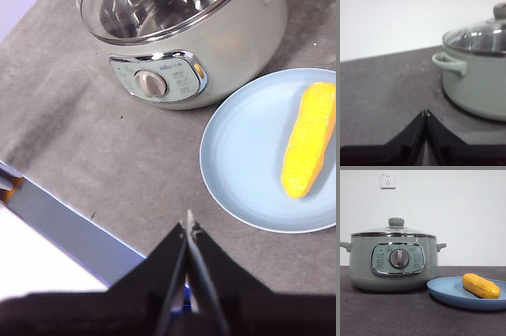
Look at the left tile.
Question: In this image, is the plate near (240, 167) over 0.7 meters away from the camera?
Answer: No.

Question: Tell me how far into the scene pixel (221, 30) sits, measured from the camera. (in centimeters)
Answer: 33.1 centimeters.

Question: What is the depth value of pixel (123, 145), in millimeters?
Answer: 470 millimeters.

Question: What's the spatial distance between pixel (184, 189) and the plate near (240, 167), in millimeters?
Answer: 73 millimeters.

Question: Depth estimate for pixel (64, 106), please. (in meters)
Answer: 0.571 meters.

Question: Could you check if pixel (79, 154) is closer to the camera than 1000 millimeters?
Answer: Yes.

